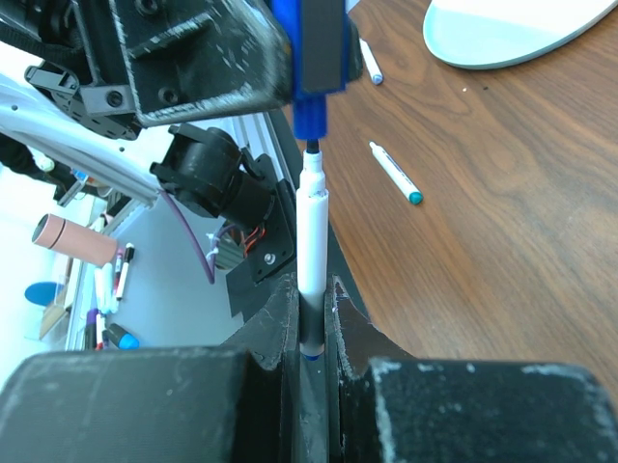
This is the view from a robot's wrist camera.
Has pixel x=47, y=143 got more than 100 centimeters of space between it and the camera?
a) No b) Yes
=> a)
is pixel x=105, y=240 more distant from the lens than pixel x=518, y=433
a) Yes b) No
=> a)
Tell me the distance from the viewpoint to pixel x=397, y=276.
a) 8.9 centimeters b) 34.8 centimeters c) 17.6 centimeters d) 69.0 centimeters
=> b)
